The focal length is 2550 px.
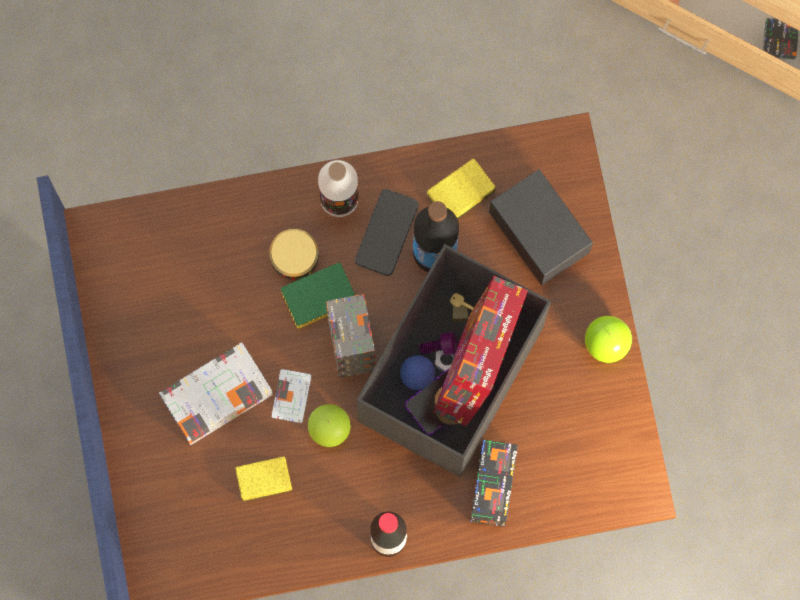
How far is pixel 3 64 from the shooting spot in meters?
5.463

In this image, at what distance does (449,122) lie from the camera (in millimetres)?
5439

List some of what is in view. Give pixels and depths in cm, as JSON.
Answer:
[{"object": "block", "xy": [459, 313], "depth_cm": 439.1}, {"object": "bottle", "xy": [433, 233], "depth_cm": 422.0}]

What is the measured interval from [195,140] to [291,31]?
0.317 meters

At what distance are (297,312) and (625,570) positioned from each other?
1.190 metres

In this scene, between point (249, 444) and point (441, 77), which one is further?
point (441, 77)

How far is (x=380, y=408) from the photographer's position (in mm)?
4382

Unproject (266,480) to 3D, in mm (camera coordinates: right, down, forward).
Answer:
(-227, 307, 4327)

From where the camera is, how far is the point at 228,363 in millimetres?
4340

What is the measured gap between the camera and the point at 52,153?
5422 mm

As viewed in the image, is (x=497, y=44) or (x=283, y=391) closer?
(x=283, y=391)

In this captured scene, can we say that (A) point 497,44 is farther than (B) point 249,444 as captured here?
Yes

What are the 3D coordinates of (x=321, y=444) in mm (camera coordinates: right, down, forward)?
(-134, 246, 4332)

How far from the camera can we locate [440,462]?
431.7cm

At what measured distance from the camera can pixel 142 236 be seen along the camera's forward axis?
4448 mm

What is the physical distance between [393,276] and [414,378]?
0.209 m

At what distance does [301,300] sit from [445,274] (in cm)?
25.3

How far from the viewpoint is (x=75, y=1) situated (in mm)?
5494
